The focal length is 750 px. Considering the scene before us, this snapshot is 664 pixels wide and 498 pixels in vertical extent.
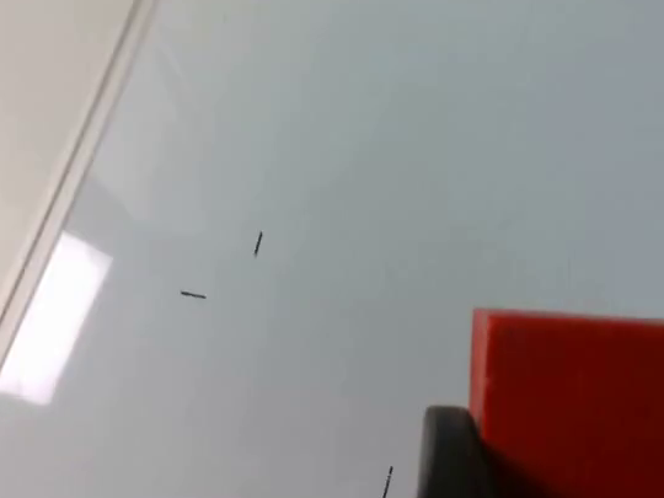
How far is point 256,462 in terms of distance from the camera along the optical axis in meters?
0.346

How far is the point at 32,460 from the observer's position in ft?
1.185

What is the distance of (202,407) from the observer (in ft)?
1.170

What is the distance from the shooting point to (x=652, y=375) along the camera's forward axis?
100 millimetres

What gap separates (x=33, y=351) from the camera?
37.7cm

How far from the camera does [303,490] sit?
33.9 cm

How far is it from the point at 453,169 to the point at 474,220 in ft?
0.095

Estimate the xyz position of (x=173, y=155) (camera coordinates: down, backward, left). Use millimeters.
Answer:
(-49, -396, 83)

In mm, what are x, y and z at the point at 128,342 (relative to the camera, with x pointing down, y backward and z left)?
(46, -371, 100)

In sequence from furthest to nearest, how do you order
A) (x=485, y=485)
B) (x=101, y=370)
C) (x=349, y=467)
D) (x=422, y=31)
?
1. (x=422, y=31)
2. (x=101, y=370)
3. (x=349, y=467)
4. (x=485, y=485)

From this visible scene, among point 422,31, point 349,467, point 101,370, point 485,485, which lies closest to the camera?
point 485,485

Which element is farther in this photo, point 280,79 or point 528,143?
point 280,79

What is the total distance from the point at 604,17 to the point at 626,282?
137 millimetres

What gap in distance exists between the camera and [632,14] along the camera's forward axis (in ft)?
1.248

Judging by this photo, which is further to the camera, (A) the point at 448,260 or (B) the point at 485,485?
(A) the point at 448,260

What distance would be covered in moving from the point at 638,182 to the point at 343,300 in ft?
0.498

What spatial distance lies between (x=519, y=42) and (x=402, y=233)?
11.7 centimetres

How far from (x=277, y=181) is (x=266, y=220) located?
22 mm

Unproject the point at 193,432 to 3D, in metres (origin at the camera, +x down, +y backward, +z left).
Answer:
(0.086, -0.354, 0.065)

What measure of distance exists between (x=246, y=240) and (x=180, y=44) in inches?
4.73

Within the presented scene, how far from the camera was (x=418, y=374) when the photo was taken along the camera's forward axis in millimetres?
347

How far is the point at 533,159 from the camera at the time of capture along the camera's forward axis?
0.368m

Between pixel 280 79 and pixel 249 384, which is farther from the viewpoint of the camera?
pixel 280 79
